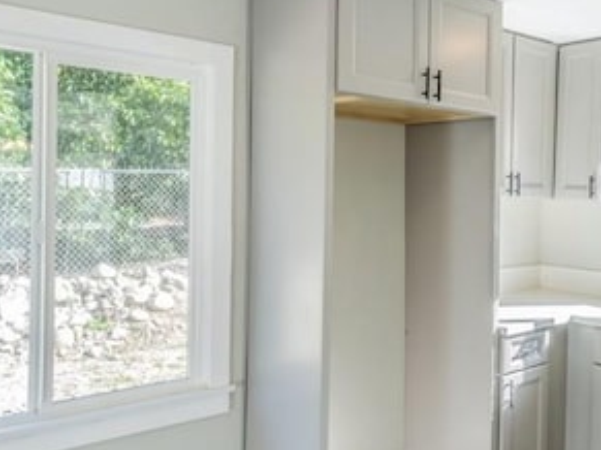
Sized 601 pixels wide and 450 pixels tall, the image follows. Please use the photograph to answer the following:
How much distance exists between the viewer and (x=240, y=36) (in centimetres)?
270

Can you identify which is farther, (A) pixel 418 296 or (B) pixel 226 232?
(A) pixel 418 296

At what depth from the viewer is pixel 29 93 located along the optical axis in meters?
2.36

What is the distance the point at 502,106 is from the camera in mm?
2741

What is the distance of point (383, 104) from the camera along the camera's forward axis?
2.48 meters

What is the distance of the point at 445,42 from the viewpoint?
2.51 m

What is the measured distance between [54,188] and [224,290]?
753mm

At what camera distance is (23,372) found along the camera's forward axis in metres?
2.41

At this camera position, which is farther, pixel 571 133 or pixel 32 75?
pixel 571 133

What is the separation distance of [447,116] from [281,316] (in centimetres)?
120

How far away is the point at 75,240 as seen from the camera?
8.12 ft

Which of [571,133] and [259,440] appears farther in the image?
[571,133]

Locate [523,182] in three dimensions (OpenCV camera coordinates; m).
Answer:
(1.22, -0.23, 3.20)

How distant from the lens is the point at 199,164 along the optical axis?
2691mm

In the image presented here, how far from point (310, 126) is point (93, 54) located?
0.86 meters

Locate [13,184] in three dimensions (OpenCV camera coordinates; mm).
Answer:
(-977, -150, 2351)

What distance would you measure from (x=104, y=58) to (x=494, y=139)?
5.50 ft

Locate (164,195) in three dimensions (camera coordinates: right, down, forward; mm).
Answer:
(-534, -130, 2638)

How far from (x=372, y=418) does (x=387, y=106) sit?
1641mm

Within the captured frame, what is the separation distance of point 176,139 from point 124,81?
296 millimetres

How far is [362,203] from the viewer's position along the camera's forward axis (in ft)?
10.2
